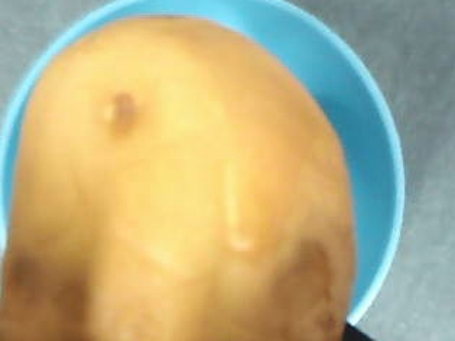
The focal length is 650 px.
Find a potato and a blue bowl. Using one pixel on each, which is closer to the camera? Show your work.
Potato: pixel (179, 269), depth ≈ 7.9 cm
Blue bowl: pixel (314, 52), depth ≈ 19.6 cm
Compare the depths: 7.9 < 19.6
Answer: potato
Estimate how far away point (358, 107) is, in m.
0.192
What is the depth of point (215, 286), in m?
0.080
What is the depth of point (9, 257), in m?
0.094
